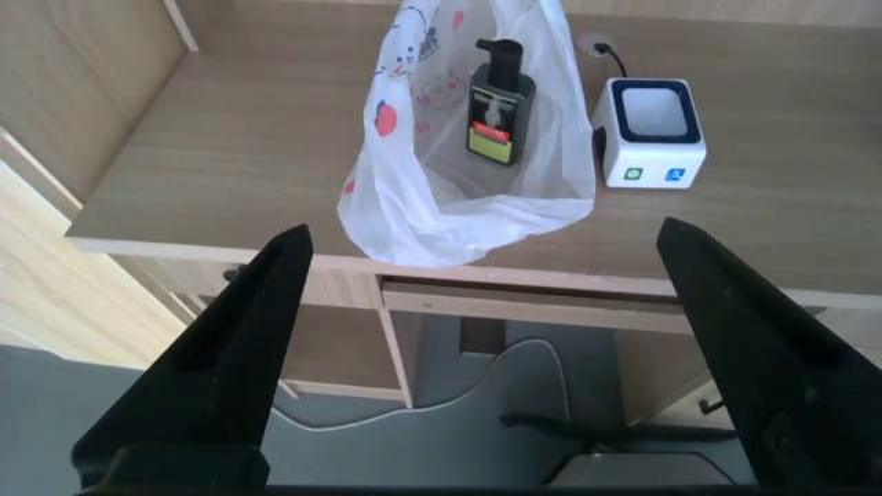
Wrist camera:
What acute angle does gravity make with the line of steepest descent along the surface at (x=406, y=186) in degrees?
17°
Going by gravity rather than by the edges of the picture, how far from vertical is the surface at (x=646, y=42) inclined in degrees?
90°
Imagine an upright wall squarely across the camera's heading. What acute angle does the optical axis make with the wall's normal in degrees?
55°
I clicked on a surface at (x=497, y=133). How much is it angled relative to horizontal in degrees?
89°
